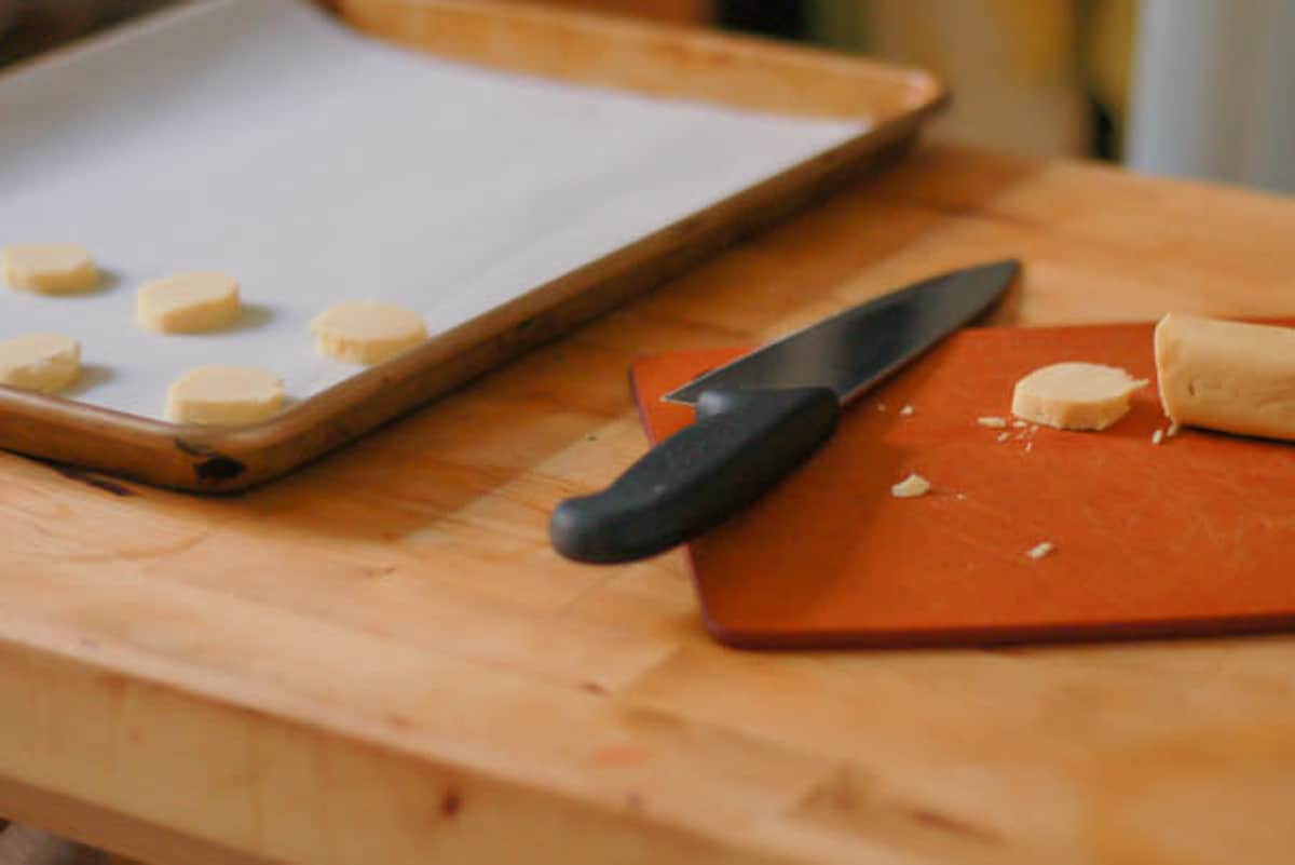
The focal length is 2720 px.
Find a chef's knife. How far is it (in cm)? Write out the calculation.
Pixel: (766, 418)
Endpoints: (564, 554), (1016, 264)
Span in the image = √((1016 − 564)² + (554 − 264)²) = 537 px
Actual span ≈ 20.7 cm
Distance from the camera = focal length × actual span / span in the image = 2720 × 20.7 / 537 = 104.8 cm
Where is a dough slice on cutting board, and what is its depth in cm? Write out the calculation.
Pixel: (1075, 395)
Endpoints: (1011, 401), (1145, 386)
Span in the image = √((1145 − 1011)² + (401 − 386)²) = 135 px
Actual span ≈ 5.4 cm
Distance from the camera = focal length × actual span / span in the image = 2720 × 5.4 / 135 = 108.8 cm
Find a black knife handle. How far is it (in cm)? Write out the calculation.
Pixel: (697, 473)
Endpoints: (562, 553), (834, 392)
Span in the image = √((834 − 562)² + (553 − 392)²) = 316 px
Actual span ≈ 11.6 cm
Distance from the camera = focal length × actual span / span in the image = 2720 × 11.6 / 316 = 99.8 cm
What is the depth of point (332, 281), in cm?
129.6
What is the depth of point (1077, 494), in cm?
104.3
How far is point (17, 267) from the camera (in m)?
1.26
